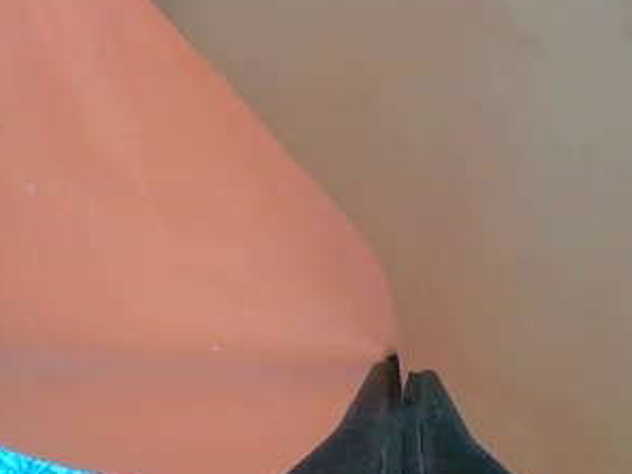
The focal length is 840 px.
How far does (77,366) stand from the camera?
0.24m

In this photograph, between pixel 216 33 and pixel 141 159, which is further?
pixel 216 33

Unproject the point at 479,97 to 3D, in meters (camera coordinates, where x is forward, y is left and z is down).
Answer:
(0.211, -0.041, -0.035)

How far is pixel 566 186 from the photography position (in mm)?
202

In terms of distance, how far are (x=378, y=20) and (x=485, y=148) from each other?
4.5 cm

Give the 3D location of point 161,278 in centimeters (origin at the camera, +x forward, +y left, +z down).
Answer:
(21.3, 3.8, 1.0)

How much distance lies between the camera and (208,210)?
204 millimetres

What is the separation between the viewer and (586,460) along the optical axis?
0.20 m

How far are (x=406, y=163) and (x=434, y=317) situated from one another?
4.1 centimetres

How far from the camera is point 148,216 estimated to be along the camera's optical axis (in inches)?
8.31

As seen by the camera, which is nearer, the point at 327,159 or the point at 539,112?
the point at 539,112

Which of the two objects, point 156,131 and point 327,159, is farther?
point 327,159

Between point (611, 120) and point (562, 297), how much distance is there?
45 millimetres

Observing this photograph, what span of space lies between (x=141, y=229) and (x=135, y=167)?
0.01m

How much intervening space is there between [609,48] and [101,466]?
0.580ft

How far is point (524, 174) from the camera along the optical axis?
20.7 centimetres

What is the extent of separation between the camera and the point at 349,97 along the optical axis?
227mm

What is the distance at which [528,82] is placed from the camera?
0.674ft

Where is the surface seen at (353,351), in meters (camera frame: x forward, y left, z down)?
(0.193, -0.009, 0.026)

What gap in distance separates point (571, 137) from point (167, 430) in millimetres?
128

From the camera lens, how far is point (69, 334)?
0.23 meters
